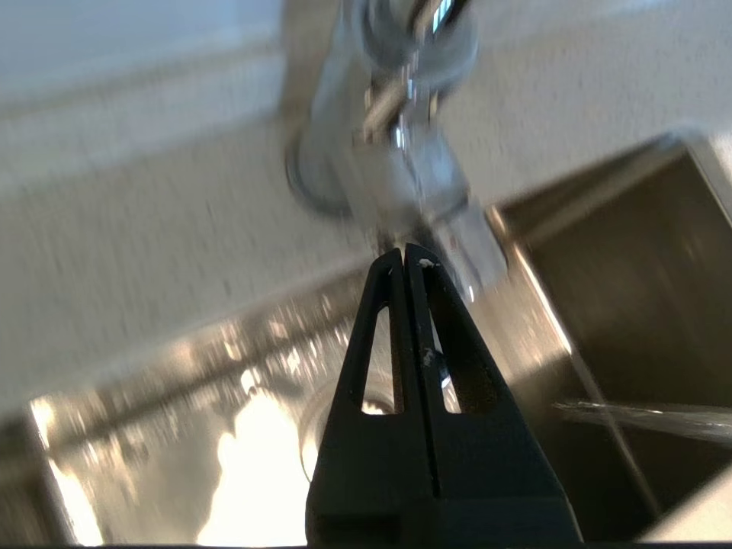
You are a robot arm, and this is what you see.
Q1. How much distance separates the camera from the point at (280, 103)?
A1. 31.0 centimeters

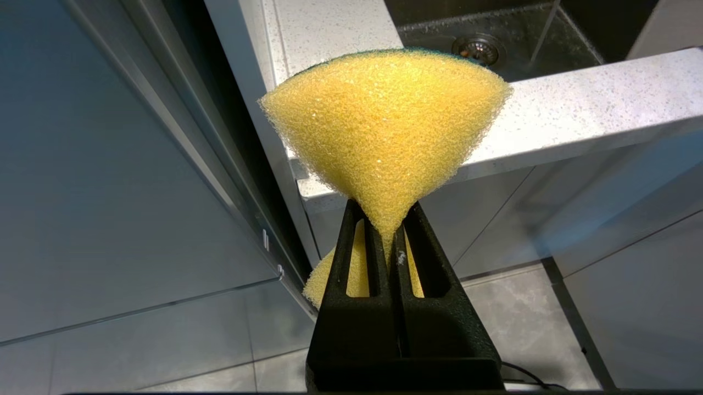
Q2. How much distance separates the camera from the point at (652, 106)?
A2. 42.5 centimeters

